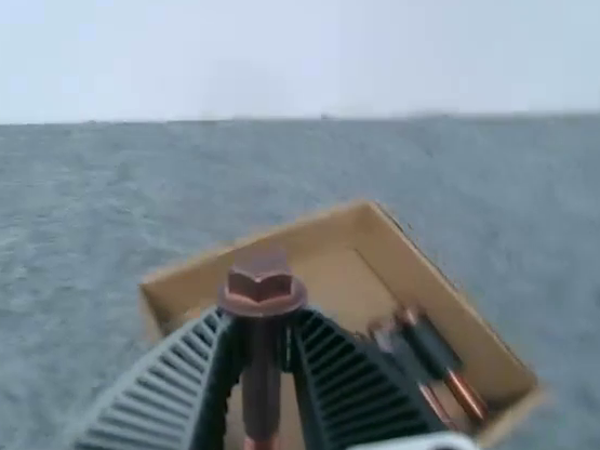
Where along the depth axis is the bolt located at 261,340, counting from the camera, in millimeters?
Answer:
I'd estimate 113 mm.
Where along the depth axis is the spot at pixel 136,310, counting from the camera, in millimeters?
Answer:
I'd estimate 274 mm.
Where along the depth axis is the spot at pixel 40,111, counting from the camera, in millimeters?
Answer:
I'd estimate 366 mm.
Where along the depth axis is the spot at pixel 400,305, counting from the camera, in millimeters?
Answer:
I'd estimate 299 mm.
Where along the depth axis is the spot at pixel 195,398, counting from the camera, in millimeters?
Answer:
I'd estimate 88 mm.
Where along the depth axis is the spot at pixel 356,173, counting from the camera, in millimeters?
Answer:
I'd estimate 378 mm.
